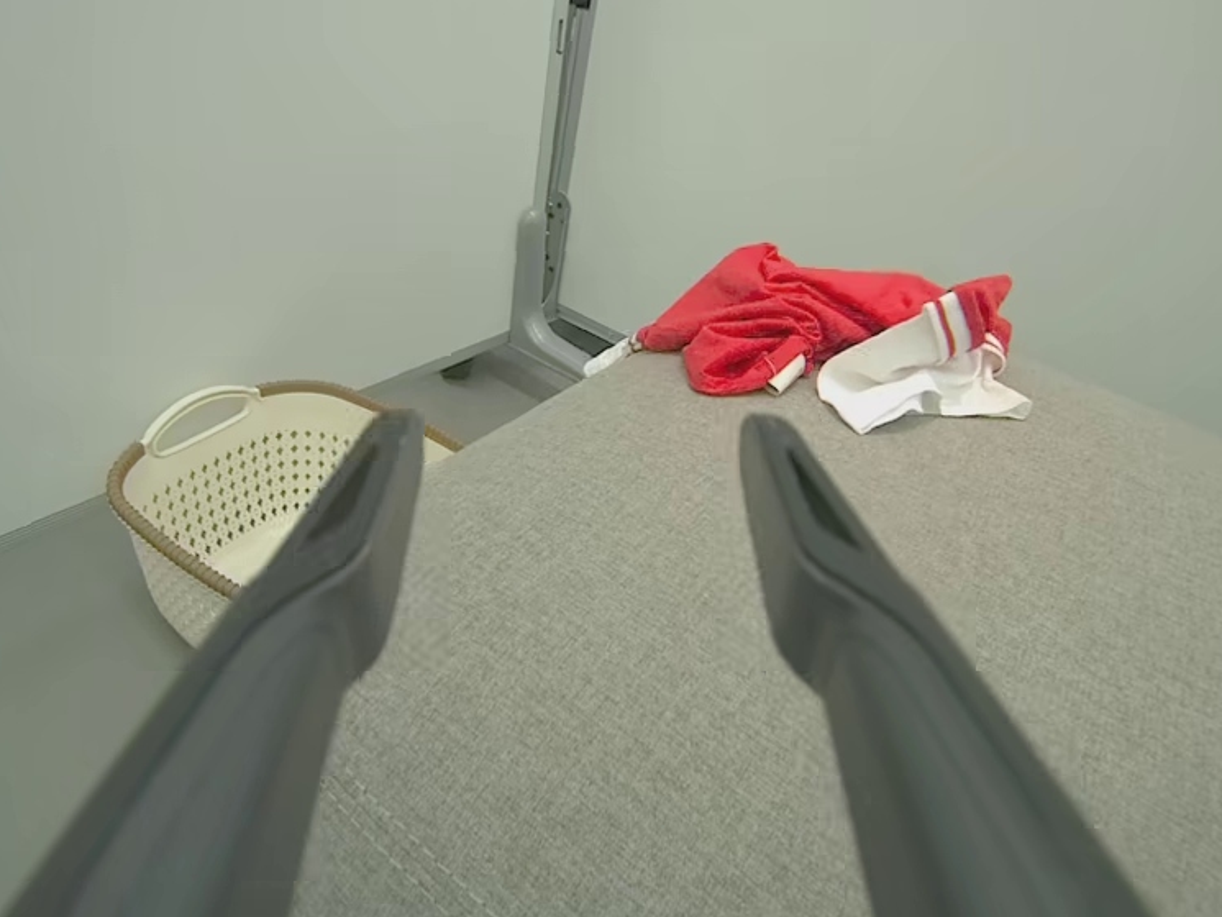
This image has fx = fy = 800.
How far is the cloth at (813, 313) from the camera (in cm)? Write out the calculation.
Real size ≈ 19.1 cm
Endpoints: (649, 326), (1002, 300)
Size in pixels = sqrt((1002 - 649)^2 + (326 - 300)^2) = 354 px
Depth = focal length * real size / size in pixels = 800 * 19.1 / 354 = 43.2 cm
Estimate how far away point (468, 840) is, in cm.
23.6
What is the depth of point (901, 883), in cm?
6.1
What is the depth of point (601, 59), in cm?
99.0
